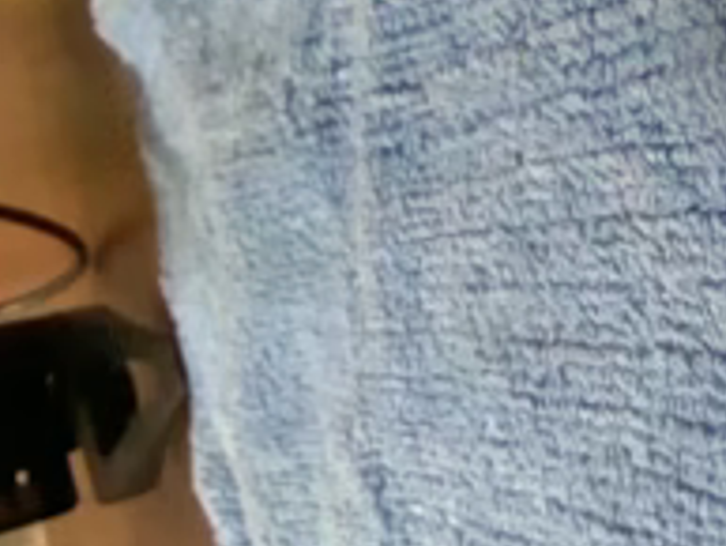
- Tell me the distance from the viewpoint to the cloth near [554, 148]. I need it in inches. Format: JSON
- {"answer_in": 5.5}
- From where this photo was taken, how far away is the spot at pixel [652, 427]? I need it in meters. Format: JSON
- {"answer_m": 0.132}
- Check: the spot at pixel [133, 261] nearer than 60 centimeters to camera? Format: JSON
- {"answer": true}
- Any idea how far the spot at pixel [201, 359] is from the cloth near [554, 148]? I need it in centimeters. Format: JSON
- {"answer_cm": 20.2}
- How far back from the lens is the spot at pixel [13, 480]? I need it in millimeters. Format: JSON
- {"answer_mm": 423}
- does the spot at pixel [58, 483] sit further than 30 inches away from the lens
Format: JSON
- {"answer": false}
